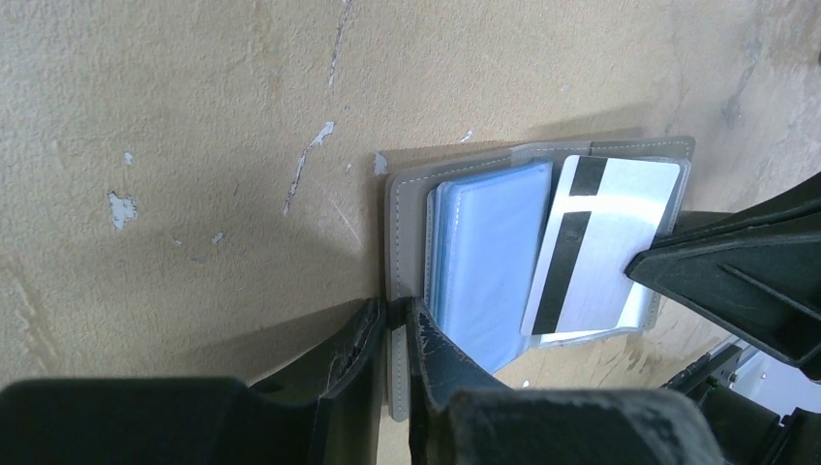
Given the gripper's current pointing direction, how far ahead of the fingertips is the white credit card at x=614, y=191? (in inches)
About 1.9 inches.
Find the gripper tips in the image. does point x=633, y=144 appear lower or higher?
Higher.
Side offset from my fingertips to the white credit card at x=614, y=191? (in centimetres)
8.9 centimetres right.
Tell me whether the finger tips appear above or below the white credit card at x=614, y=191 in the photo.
Below.
